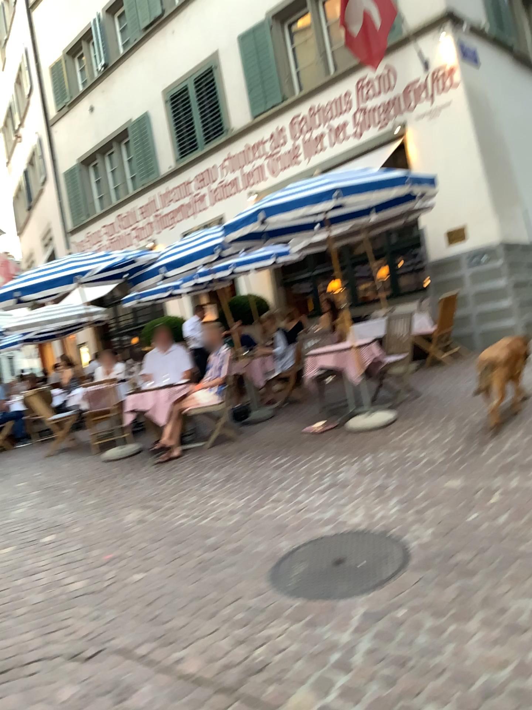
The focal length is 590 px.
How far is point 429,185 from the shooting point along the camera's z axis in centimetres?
469

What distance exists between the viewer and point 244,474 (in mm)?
4887

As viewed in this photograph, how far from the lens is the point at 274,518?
3.76 m

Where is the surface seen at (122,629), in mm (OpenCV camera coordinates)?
(-681, 1344, 2816)

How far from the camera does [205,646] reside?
2.50m

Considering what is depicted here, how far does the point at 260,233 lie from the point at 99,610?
2.92 m

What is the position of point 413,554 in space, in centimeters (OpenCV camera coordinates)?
(72, 100, 286)

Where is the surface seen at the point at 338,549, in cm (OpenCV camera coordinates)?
(39, 106, 310)

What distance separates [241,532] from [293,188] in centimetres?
271

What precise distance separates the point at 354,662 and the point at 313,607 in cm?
47

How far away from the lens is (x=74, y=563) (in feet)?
12.4

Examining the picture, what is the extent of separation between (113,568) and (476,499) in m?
2.17

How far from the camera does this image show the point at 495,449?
13.2ft

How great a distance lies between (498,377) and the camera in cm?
431

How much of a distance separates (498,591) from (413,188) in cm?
308

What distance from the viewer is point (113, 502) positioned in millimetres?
4902

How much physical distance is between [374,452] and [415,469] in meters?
0.62

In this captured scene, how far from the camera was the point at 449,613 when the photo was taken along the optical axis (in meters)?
2.31
